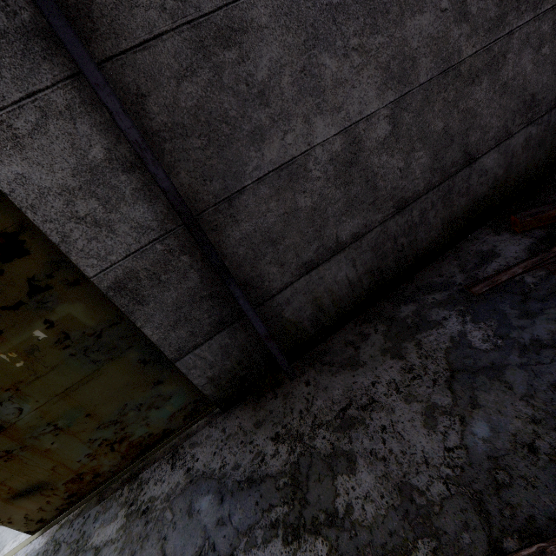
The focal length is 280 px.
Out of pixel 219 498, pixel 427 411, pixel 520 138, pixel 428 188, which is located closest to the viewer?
pixel 427 411

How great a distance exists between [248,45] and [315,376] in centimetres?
371

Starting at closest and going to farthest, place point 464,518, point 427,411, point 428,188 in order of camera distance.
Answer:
point 464,518 → point 427,411 → point 428,188

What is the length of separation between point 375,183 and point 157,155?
2.54 meters

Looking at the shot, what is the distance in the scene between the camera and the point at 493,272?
3873mm

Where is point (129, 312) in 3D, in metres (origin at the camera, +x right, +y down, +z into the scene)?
(-1.55, 0.36, 2.88)

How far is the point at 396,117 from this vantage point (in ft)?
10.8

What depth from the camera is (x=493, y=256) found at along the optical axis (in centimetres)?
408

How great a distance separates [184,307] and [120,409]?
1660 millimetres

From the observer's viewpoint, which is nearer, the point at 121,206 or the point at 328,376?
the point at 121,206

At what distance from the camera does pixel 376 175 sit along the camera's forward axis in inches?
137

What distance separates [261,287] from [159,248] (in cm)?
124

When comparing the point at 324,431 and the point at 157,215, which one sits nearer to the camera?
the point at 157,215

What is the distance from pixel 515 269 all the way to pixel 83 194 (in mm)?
4976

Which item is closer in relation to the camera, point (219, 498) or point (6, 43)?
point (6, 43)

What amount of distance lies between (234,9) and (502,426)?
4.32 meters

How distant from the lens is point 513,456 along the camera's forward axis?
2338mm

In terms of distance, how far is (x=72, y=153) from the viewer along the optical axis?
2250 mm

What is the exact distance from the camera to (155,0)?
212 cm

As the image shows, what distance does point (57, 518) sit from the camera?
3.70 metres

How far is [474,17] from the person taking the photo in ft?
10.6

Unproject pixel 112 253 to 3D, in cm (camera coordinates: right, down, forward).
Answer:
(-156, -23, 263)

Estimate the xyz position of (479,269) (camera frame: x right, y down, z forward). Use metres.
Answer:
(2.91, -0.12, 4.00)
